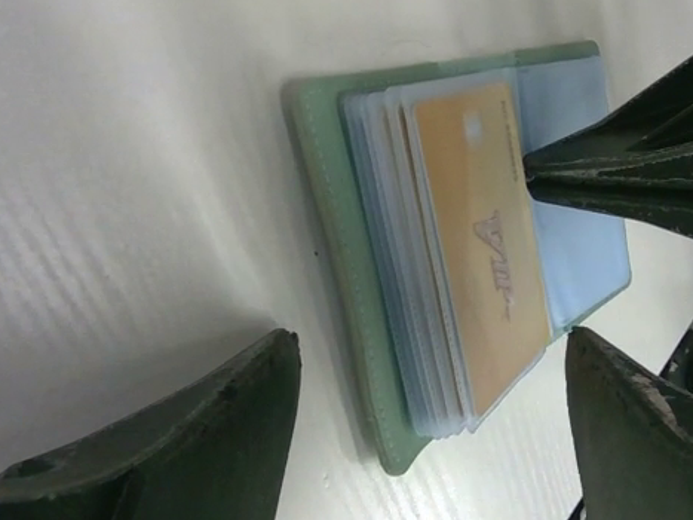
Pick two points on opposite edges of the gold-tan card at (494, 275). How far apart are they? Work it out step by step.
True span ≈ 8.4 cm
Endpoints: (461, 94), (513, 379)
Span in pixels = √((513 - 461)² + (379 - 94)²) = 290 px
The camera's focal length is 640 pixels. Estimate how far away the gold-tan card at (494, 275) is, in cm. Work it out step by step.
Distance = focal length × true span / span in pixels = 640 × 8.4 / 290 = 18.5 cm
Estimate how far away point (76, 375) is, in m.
0.117
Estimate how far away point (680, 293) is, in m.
0.340
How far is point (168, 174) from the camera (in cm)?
12.9
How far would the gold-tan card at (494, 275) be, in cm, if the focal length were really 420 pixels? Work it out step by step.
Distance = focal length × true span / span in pixels = 420 × 8.4 / 290 = 12.2 cm
